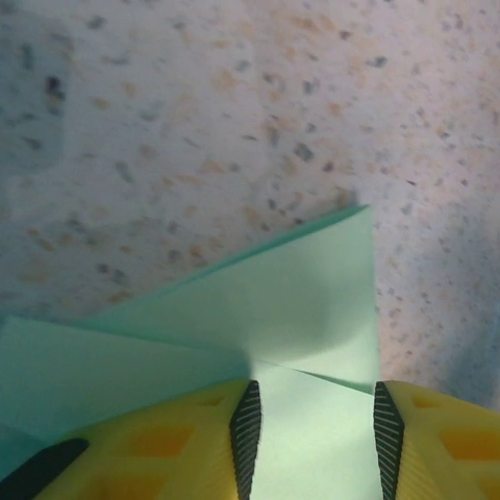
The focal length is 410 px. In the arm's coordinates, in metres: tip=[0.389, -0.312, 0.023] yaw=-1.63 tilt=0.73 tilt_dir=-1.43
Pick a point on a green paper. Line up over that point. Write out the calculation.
Green paper: pixel (292, 306)
Spot straight below the gripper: (293, 379)
Offset right in the image ≈ 0.001 m
Offset up in the image ≈ 0.020 m
Image right, in the arm's axes = (cos(yaw), sin(yaw)) = (cos(-1.63), sin(-1.63)) = (-0.059, -0.998)
Image up, in the arm's axes = (-sin(yaw), cos(yaw)) = (0.998, -0.059)
Move = offset right × image right + offset up × image up = 0.001 × (-0.059, -0.998) + 0.020 × (0.998, -0.059) = (0.020, -0.002) m
Goal = tip + move = (0.389, -0.312) + (0.020, -0.002) = (0.409, -0.314) m
Distance to move = √(0.020² + (-0.002)²) = 0.02010 m
Already lined up (within 0.02 m)? 0.02010 ≥ 0.02, so no
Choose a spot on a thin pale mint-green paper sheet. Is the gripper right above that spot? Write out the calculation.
Thin pale mint-green paper sheet: pixel (51, 379)
Spot straight below the gripper: (293, 379)
Offset right in the image ≈ -0.046 m
Offset up in the image ≈ 0.022 m
Image right, in the arm's axes = (cos(yaw), sin(yaw)) = (cos(-1.63), sin(-1.63)) = (-0.059, -0.998)
Image up, in the arm's axes = (-sin(yaw), cos(yaw)) = (0.998, -0.059)
Move = offset right × image right + offset up × image up = -0.046 × (-0.059, -0.998) + 0.022 × (0.998, -0.059) = (0.025, 0.045) m
Goal = tip + move = (0.389, -0.312) + (0.025, 0.045) = (0.414, -0.267) m
Distance to move = √(0.025² + 0.045²) = 0.051 m
Lined up (within 0.02 m)? 0.051 ≥ 0.02, so no
